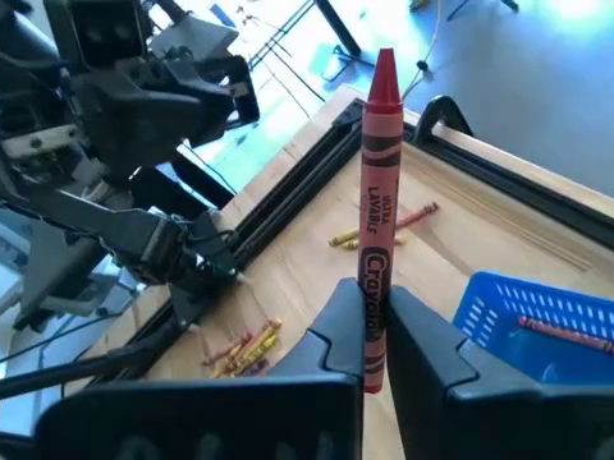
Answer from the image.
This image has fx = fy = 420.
**Question:** I wonder if the red crayon near (374, 192) is further away from the camera than the spot at pixel (287, 302). (Y/N)
**Answer:** N.

**Question:** Of the blue basket near (573, 335) and the spot at pixel (531, 153), which sits deeper in the scene?
**Answer:** The spot at pixel (531, 153).

**Question:** The spot at pixel (15, 387) or the spot at pixel (334, 345), which one's closer?
**Answer:** The spot at pixel (334, 345).

**Question:** Quick one: depth of the spot at pixel (351, 24), in centimetres? Roughly is fine.
**Answer:** 304 centimeters.

